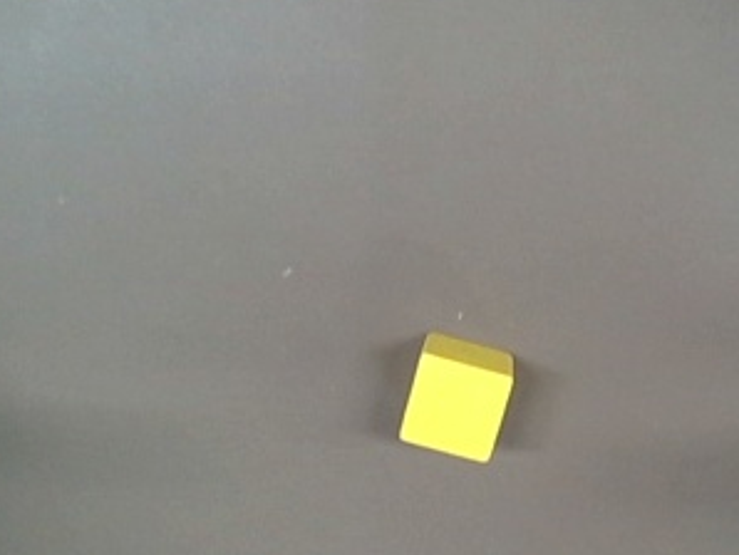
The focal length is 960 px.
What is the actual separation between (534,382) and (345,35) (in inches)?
8.49

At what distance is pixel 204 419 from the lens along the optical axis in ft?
1.867

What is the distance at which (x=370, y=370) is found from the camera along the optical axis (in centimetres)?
55.0

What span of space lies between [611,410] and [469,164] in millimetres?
160

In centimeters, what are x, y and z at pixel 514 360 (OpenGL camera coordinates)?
(8.3, -4.7, -53.6)

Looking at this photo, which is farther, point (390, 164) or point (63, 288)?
point (63, 288)

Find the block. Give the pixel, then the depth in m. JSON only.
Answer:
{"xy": [452, 400], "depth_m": 0.499}

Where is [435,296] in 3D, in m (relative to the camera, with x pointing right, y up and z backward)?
(0.038, -0.011, -0.537)

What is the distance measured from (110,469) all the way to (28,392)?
6.4 cm

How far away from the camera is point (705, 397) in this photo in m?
0.525

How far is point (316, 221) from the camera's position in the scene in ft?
1.770

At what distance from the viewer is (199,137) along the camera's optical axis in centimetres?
54.1

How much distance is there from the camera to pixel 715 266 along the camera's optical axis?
1.679 ft

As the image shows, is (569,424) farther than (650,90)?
Yes

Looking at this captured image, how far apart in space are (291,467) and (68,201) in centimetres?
19.4

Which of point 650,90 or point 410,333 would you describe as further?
point 410,333

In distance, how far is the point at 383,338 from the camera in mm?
546

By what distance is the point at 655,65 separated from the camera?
19.64 inches
